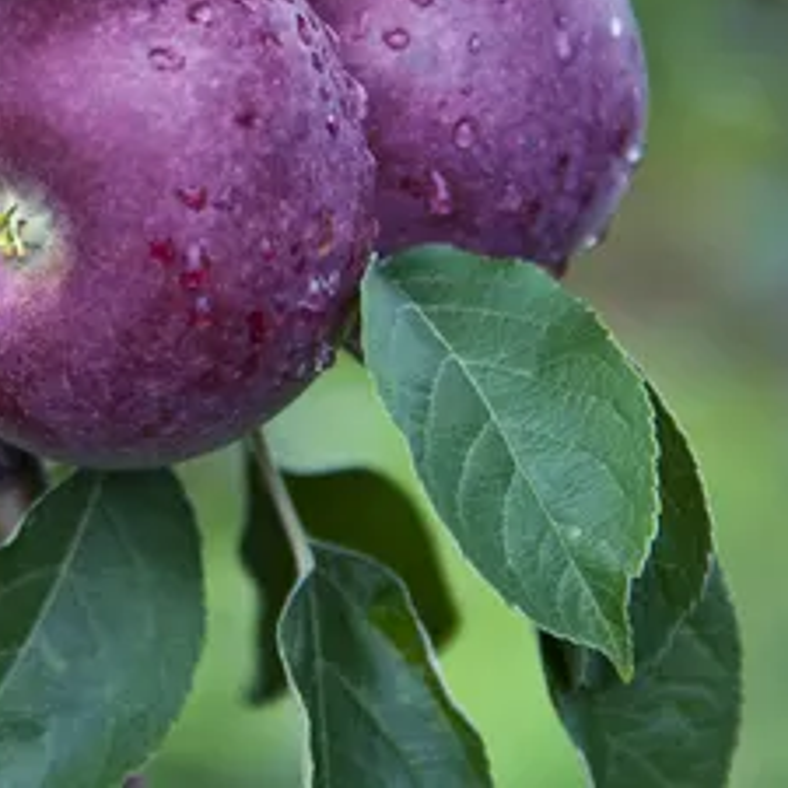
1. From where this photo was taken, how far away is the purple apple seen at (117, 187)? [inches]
It's roughly 19 inches from the lens.
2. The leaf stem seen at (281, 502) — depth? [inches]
Its depth is about 22 inches.
